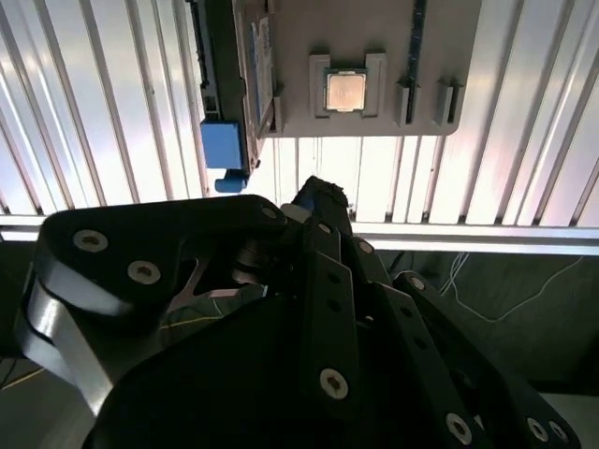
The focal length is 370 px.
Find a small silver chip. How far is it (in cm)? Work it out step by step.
Position in the image: (346, 86)
Endpoints: (345, 71), (345, 111)
Span in the image = 111 - 71 = 40 px
Physical span ≈ 3.3 cm
Depth = focal length × physical span / span in the image = 370 × 3.3 / 40 = 30.5 cm
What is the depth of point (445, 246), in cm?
42.2
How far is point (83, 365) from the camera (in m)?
0.07
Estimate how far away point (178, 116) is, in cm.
35.9
